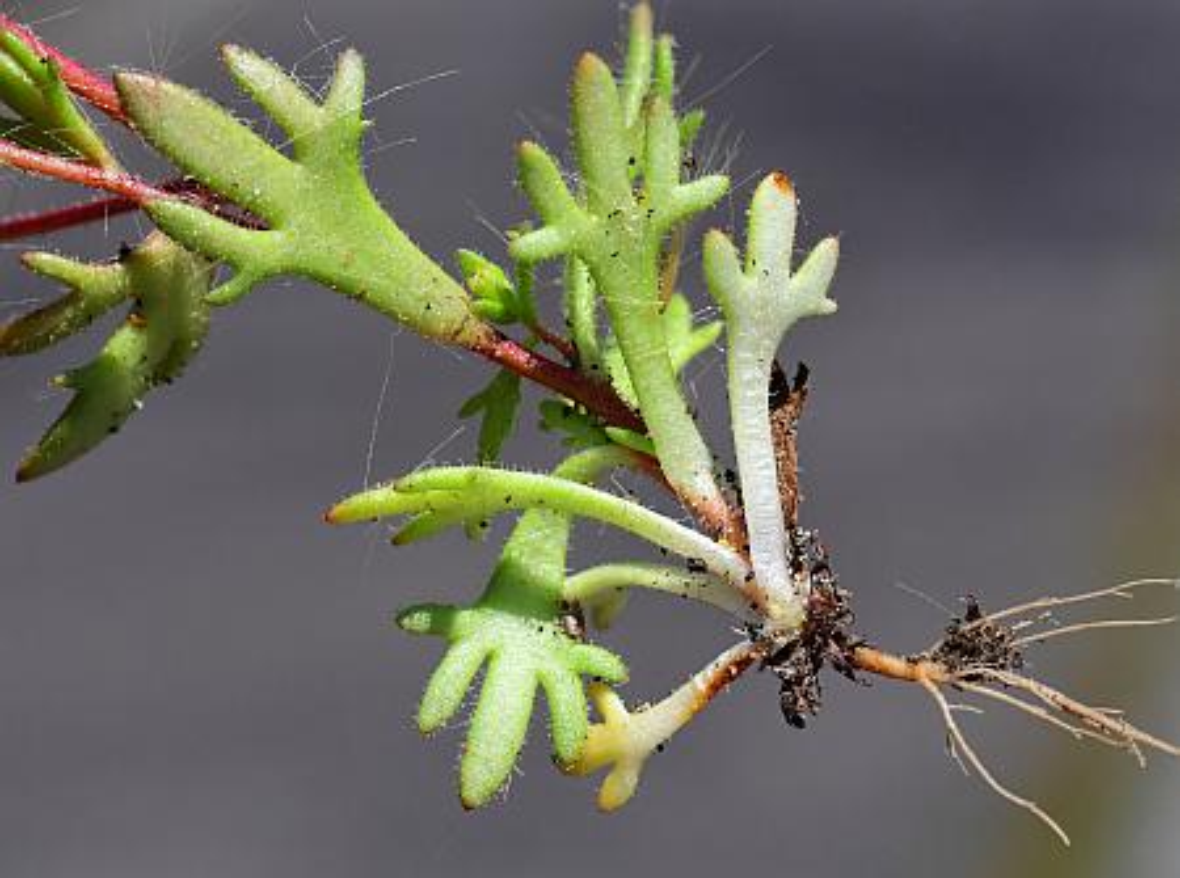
I'm wondering how far the thin root located at <1055, 719> is from the fleshy green leaf located at <625, 234>.
Answer: 0.7 inches
Camera-to-fleshy green leaf located at <625, 234> range?
A. 0.7 inches
B. 5.0 inches
C. 1.3 inches
D. 2.6 inches
Answer: D
How far does the camera sit from the thin root located at <1055, 719>?
A. 1.3 inches
B. 2.6 inches
C. 5.3 inches
Answer: B
Work out how far the spot at pixel <751, 352> is from the camera's viewpoint.
A. 3.7 inches
B. 2.6 inches
C. 1.8 inches
D. 5.2 inches
Answer: B
